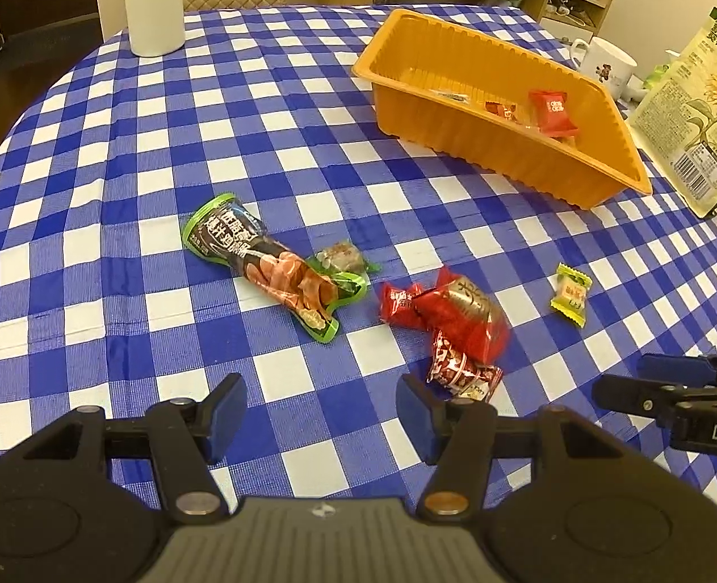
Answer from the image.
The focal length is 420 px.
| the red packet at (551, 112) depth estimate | 41 cm. |
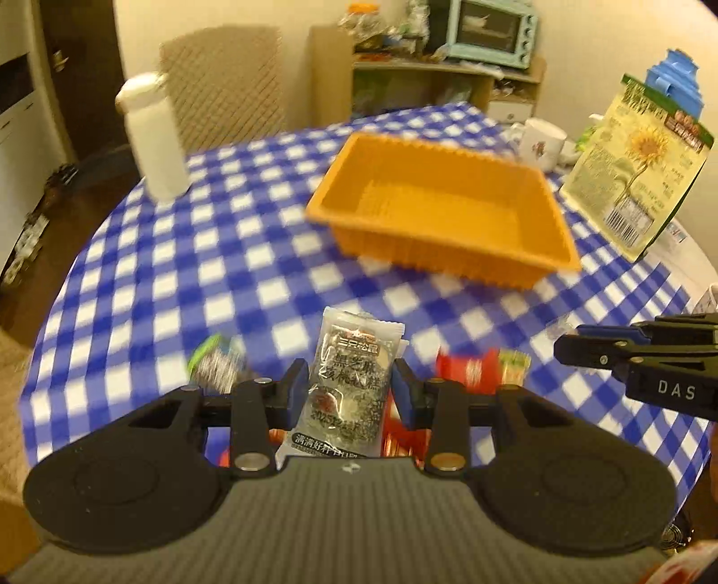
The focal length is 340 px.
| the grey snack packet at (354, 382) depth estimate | 15 cm. |
